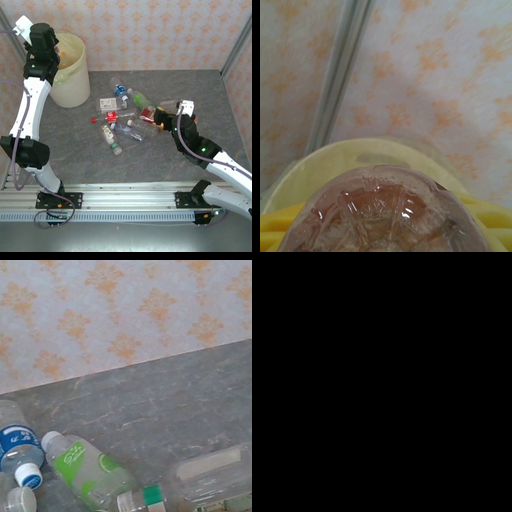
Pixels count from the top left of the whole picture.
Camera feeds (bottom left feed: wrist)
From the viewpoint of this photo, the blue-label bottle at column 14, row 447 is 45.3cm away.
The true width of the green-label bottle at column 86, row 468 is 5.5cm.
The green cap at column 154, row 503 lies at roughly 36.3cm from the camera.
